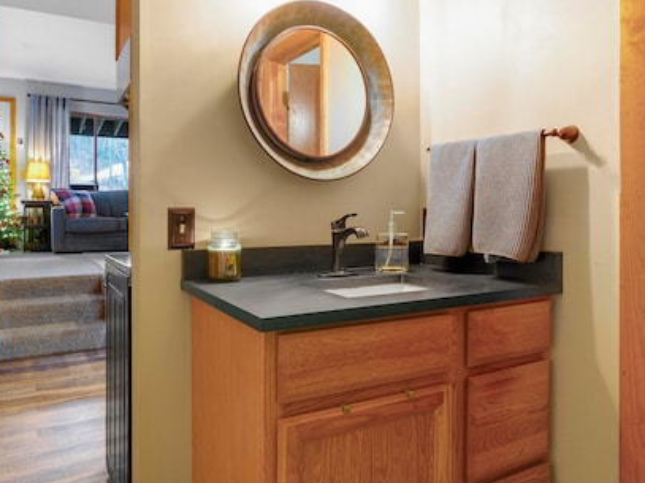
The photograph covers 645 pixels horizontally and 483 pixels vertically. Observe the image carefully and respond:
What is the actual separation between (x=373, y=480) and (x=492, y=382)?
44 cm

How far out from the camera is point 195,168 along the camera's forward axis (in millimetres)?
1444

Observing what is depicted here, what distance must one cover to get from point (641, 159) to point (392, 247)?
0.72m

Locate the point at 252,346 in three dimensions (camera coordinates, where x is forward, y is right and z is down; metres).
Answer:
(1.05, -0.15, 0.23)

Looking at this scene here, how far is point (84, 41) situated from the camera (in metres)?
5.49

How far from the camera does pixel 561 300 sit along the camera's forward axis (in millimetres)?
1477

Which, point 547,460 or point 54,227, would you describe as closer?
point 547,460

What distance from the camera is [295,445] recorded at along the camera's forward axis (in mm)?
1023

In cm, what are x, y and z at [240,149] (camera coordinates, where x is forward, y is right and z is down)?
(152, -27, -30)

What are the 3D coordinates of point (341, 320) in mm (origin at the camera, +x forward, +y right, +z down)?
(1061, 39, 172)

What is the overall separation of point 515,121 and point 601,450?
3.23 feet

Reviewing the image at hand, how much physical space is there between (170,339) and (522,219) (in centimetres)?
109

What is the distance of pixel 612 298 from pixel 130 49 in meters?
1.56

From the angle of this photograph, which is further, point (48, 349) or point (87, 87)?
point (87, 87)

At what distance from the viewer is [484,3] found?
1625 millimetres

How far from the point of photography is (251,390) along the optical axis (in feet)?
3.46

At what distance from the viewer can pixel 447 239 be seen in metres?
1.61

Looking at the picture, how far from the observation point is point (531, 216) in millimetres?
1403

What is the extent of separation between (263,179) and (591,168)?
962 millimetres

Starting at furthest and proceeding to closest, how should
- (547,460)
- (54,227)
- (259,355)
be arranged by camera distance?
1. (54,227)
2. (547,460)
3. (259,355)

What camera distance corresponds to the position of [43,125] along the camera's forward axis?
7.48 m

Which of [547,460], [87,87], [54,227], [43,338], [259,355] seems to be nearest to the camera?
[259,355]

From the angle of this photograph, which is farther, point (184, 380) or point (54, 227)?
point (54, 227)
